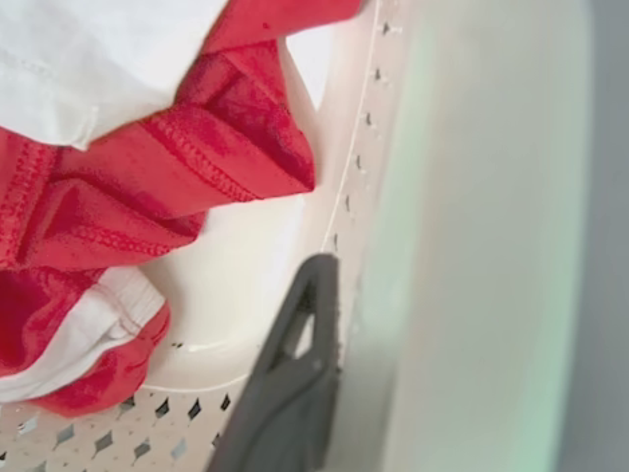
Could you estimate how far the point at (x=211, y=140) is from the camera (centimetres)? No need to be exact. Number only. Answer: 18
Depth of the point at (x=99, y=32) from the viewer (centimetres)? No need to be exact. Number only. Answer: 17
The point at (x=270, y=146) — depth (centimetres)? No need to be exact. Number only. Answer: 20
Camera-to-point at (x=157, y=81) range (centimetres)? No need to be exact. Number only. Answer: 17
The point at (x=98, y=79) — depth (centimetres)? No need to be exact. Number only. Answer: 17
